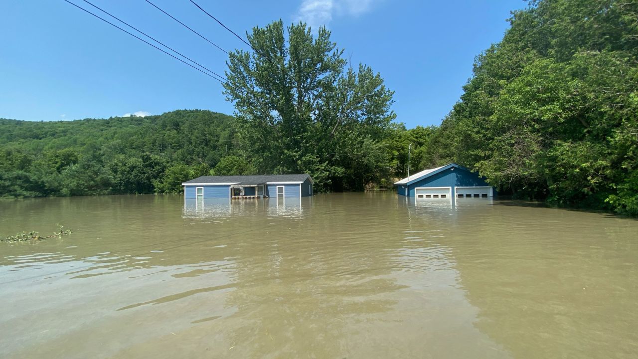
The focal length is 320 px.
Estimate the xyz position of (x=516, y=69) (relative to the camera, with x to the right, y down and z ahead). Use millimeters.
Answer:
(13371, -7455, 21672)

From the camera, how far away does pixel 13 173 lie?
142ft

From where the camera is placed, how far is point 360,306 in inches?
168

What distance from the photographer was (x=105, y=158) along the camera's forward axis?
6438cm

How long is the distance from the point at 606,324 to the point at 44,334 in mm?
6379

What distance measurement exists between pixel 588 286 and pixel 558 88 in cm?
1426

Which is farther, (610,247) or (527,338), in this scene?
(610,247)

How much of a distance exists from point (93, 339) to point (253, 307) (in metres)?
1.78

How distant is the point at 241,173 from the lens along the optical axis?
55.6 m

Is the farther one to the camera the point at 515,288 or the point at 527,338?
the point at 515,288

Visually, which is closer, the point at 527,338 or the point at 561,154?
the point at 527,338

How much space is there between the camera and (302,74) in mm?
38438

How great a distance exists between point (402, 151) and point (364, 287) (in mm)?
57025

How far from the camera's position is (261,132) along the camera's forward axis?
3997cm

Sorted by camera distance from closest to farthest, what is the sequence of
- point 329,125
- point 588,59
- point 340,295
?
point 340,295
point 588,59
point 329,125

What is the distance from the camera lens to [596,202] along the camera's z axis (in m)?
16.1

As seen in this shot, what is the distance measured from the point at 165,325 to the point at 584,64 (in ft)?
57.0

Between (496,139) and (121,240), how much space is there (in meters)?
21.8

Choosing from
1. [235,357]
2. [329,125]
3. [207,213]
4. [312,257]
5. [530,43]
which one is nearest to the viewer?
[235,357]

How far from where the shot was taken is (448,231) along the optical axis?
33.4 ft

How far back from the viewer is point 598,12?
14.3m

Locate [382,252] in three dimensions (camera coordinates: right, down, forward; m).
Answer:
(1.46, 1.68, 7.41)

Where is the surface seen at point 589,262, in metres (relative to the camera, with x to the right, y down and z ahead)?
(5.19, 1.59, 6.12)
